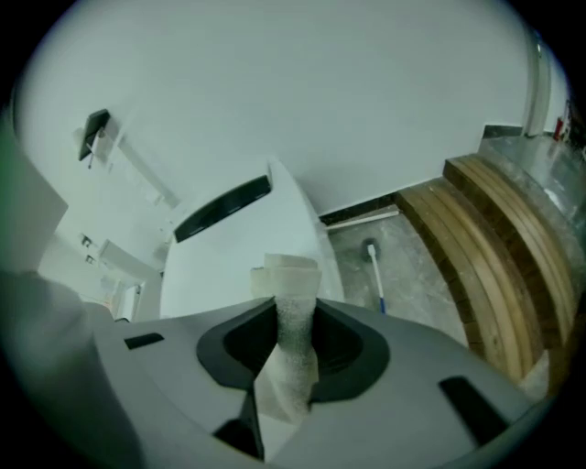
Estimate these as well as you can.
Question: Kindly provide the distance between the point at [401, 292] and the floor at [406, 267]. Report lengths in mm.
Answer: 113 millimetres

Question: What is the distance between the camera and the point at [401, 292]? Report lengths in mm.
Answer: 441 millimetres

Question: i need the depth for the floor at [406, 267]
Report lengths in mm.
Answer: 481 millimetres

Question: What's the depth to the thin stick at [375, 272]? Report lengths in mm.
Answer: 523 millimetres

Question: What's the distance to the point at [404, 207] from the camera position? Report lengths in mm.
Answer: 585 millimetres

